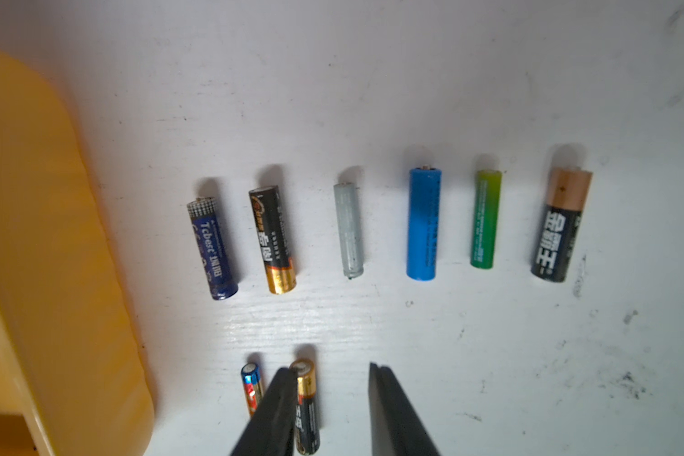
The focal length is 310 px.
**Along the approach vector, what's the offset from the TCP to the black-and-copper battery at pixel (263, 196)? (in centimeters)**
6.4cm

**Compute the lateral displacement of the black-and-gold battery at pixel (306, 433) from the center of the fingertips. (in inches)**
0.5in to the left

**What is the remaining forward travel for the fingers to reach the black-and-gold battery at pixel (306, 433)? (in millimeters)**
36mm

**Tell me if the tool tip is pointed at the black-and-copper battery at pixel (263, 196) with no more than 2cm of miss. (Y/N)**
N

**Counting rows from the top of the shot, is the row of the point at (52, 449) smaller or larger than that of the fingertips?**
larger

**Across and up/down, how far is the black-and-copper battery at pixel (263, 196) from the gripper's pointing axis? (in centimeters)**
3.1cm to the left, 3.0cm up

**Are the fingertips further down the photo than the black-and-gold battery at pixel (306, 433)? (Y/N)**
N

